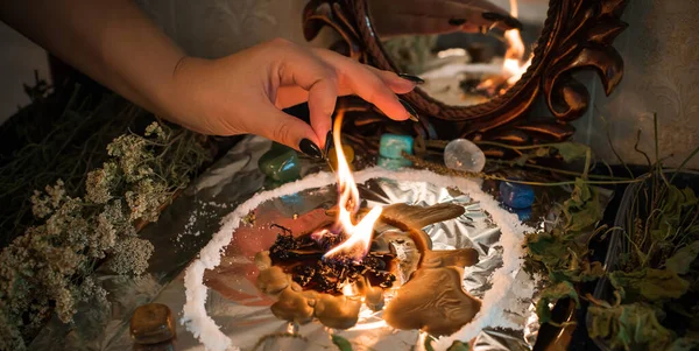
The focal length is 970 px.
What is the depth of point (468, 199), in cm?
67.1
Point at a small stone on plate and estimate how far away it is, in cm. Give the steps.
Position in the image: (152, 324)
Endpoints: (131, 331), (171, 317)
Size in the image = sqrt((171 - 131)^2 + (331 - 317)^2) = 42 px
Physical size ≈ 2.4 cm
Distance from the camera = focal length * physical size / size in the image = 970 * 2.4 / 42 = 55.4 cm
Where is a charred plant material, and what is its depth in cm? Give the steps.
Position in the image: (327, 268)
Endpoints: (269, 253), (395, 276)
Size in the image = sqrt((395 - 269)^2 + (276 - 253)^2) = 128 px
Physical size ≈ 7.9 cm
Distance from the camera = focal length * physical size / size in the image = 970 * 7.9 / 128 = 59.9 cm
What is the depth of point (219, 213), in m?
0.675
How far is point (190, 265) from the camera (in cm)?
61.3
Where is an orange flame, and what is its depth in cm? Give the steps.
Position in the image: (350, 208)
Endpoints: (338, 114), (358, 260)
Size in the image = sqrt((358 - 338)^2 + (260 - 114)^2) = 147 px
Physical size ≈ 9.2 cm
Distance from the camera = focal length * physical size / size in the image = 970 * 9.2 / 147 = 60.7 cm
